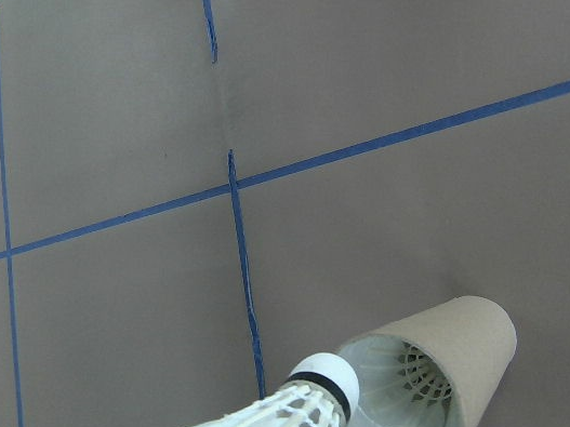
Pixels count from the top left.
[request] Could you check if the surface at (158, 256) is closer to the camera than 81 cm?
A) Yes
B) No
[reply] A
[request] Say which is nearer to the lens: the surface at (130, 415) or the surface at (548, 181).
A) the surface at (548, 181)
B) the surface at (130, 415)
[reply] A
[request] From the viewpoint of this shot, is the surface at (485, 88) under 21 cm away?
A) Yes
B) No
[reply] B
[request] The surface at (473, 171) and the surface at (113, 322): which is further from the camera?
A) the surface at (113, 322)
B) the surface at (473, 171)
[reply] A
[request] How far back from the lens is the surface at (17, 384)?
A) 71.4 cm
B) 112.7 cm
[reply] A
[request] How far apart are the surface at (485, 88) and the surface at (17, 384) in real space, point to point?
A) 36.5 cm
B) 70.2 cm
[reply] B
